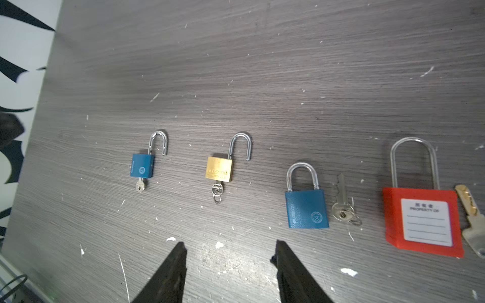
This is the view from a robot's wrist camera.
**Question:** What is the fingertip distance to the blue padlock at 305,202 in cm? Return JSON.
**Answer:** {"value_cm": 10.7}

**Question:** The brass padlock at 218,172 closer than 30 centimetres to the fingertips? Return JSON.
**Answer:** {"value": true}

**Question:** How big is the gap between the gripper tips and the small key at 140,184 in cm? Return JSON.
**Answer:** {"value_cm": 22.3}

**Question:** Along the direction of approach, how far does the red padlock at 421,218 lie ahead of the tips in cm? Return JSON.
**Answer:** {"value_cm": 3.4}

